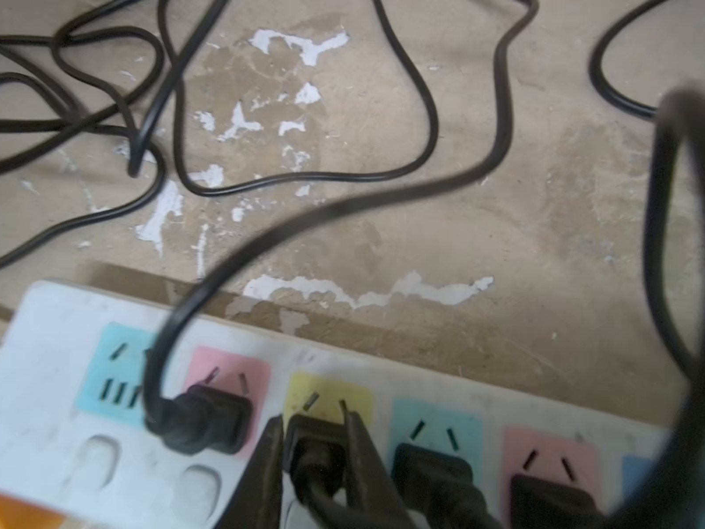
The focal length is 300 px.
**Question:** Along the approach axis only, how far from the fingertips to the yellow socket located at (328, 389)? No need to be exact. Reply in plain English.
**Answer:** Approx. 2 centimetres.

**Question:** am I lined up on the yellow socket located at (328, 389) to within 2 centimetres
**Answer:** yes

